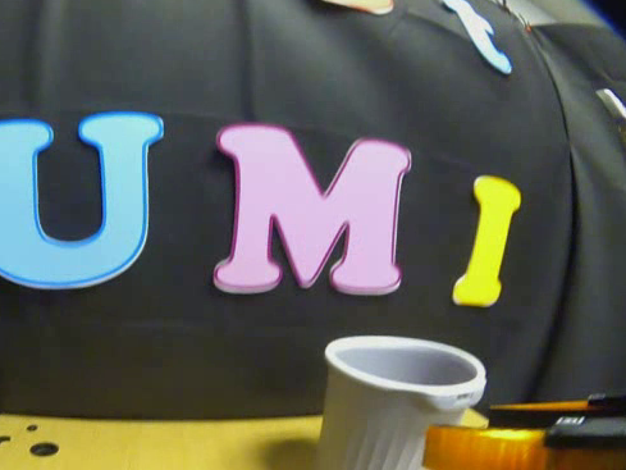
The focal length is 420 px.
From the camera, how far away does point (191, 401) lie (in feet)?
1.57

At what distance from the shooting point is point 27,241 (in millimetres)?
360

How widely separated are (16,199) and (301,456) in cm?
48.2

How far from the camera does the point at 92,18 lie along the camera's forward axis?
36.6 centimetres

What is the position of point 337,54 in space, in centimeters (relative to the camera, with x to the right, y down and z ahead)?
(6.1, -26.5, 49.9)

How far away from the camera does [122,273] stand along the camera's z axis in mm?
413

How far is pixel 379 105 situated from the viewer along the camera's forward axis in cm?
52.7

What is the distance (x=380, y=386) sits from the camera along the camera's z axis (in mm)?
297

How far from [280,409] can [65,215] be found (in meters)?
0.41

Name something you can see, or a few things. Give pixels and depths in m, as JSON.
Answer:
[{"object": "bin", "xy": [391, 445], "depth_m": 0.294}]

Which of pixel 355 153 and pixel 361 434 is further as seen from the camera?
pixel 355 153

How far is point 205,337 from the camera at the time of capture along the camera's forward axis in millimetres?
469

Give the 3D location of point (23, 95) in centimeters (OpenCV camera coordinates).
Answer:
(-28.2, -19.5, 34.6)

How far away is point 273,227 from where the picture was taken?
483 millimetres

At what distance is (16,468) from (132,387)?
19.0cm

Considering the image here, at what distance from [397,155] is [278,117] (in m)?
0.17

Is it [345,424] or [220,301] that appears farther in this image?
[220,301]
